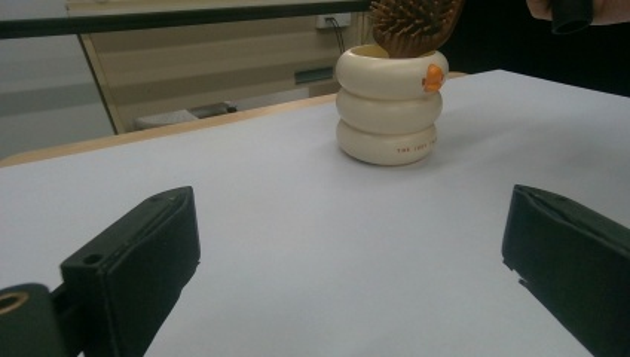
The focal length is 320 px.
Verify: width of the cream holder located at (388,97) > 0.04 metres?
Yes

